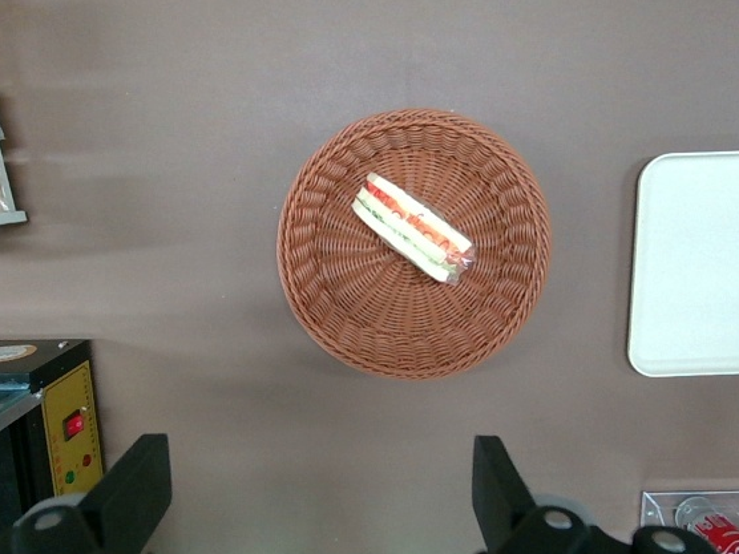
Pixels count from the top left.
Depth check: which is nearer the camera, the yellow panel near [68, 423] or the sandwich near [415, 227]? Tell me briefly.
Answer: The sandwich is nearer the lens.
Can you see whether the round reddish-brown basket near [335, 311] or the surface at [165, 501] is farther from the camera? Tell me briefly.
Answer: The farther one is the round reddish-brown basket near [335, 311].
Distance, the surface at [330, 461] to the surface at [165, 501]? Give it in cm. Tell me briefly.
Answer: I'd say 54.9 centimetres.
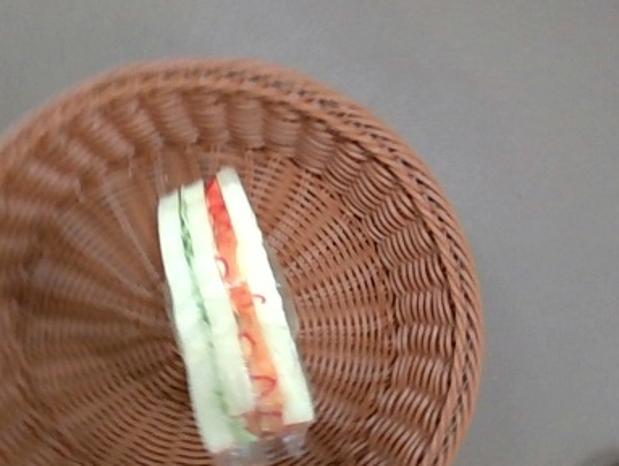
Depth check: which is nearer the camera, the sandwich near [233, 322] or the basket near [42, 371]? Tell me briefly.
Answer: The sandwich is nearer the lens.
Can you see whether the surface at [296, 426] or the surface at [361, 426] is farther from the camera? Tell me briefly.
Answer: The farther one is the surface at [361, 426].
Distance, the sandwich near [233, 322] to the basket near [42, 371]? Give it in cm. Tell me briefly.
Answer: I'd say 15.5 centimetres.
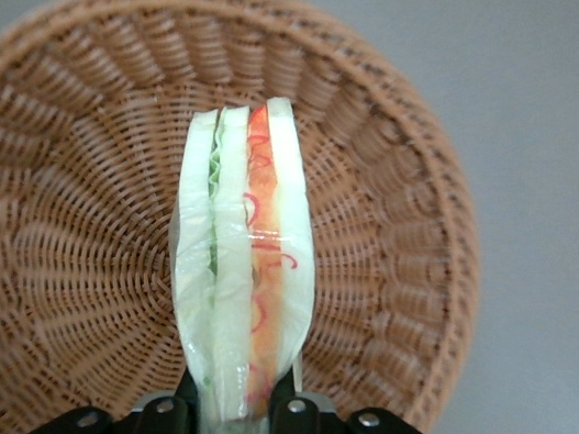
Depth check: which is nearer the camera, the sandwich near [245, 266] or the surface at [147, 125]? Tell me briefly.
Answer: The sandwich near [245, 266] is nearer the lens.
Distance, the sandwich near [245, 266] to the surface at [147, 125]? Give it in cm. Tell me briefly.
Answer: I'd say 13.6 centimetres.
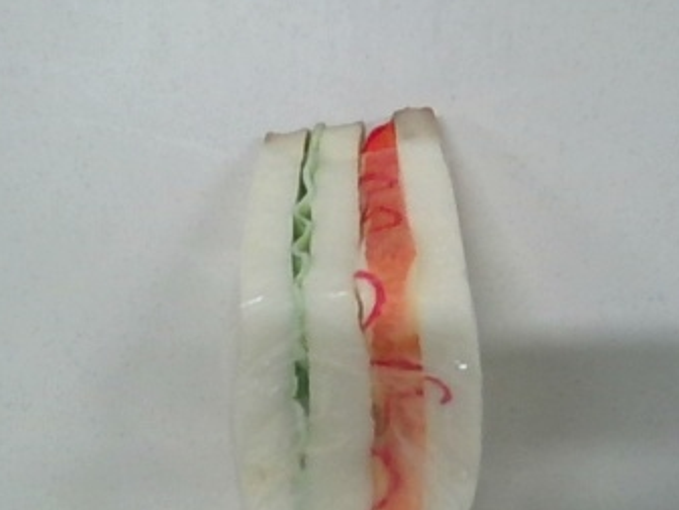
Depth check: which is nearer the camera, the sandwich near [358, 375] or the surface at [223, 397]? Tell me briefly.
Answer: The sandwich near [358, 375] is nearer the lens.
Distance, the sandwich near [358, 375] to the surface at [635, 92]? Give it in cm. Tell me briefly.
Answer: I'd say 12.1 centimetres.
